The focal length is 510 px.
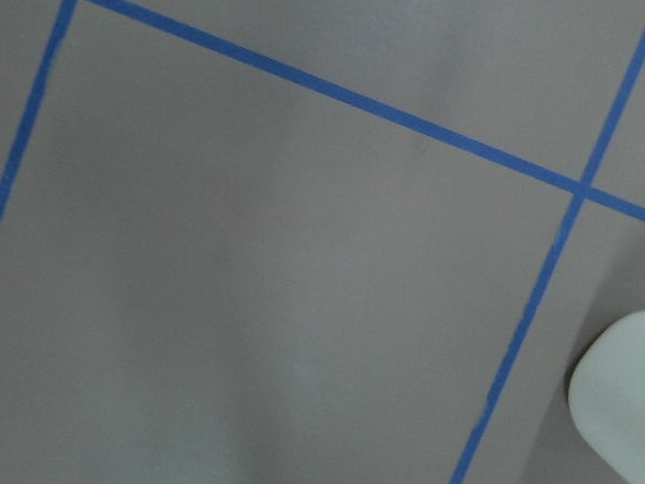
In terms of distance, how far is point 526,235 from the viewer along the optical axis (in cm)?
39.3

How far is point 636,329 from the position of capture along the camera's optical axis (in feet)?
1.281

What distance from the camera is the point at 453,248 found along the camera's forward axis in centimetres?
39.0

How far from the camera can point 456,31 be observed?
37.1 centimetres

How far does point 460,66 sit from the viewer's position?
37.4 centimetres

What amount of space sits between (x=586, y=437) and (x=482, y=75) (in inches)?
11.45

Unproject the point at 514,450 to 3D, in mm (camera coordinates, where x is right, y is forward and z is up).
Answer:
(156, 412, -171)

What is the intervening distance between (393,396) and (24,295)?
288 mm

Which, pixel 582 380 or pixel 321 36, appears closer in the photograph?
pixel 321 36

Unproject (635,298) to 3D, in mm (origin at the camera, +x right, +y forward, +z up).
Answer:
(251, 405, -45)

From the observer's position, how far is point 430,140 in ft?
1.244

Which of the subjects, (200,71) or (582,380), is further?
(582,380)

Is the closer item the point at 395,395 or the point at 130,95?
the point at 130,95

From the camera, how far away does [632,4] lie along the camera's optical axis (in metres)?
0.379

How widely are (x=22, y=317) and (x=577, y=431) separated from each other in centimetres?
44.5

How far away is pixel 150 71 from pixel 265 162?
102 millimetres

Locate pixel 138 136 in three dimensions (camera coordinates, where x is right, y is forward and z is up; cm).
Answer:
(-13.2, 36.3, 7.6)

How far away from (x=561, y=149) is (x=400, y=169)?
0.410ft

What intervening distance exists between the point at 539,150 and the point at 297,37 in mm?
199

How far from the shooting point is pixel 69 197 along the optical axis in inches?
14.31

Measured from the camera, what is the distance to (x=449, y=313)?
1.297ft
